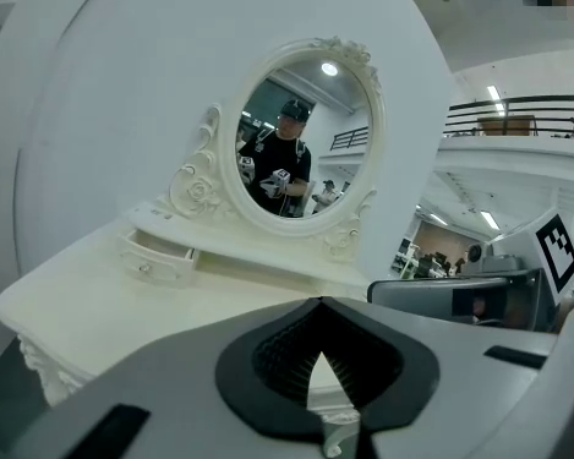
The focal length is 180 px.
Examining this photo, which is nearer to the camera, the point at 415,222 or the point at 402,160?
the point at 402,160

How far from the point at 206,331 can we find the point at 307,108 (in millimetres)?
633

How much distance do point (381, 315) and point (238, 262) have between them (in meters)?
0.535

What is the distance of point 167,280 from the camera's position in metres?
0.369

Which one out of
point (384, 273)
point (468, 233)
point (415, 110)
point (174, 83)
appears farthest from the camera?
point (468, 233)

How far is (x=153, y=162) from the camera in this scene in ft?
1.518

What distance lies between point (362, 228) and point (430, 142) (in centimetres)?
57.8

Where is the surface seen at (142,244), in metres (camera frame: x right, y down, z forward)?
(-0.342, 0.040, 0.393)

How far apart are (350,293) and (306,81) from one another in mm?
728

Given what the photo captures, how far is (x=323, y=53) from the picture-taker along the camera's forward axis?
0.432m

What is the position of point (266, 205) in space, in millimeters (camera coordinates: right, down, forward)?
(-67, -78, 591)

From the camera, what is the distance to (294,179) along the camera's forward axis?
1.948 ft

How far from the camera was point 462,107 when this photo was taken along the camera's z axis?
2.012 meters

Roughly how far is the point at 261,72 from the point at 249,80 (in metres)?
0.043

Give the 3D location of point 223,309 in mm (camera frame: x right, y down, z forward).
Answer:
(-143, 177, 397)

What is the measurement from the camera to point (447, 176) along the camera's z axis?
9.436 feet

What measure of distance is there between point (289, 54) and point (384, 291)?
64.0cm

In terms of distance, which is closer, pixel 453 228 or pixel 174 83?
pixel 174 83

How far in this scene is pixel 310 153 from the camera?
57.9 centimetres

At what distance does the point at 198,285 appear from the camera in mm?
430

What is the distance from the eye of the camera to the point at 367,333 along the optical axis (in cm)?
6.7

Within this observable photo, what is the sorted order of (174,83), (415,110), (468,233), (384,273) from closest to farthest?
(174,83), (415,110), (384,273), (468,233)

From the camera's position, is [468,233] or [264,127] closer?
[264,127]
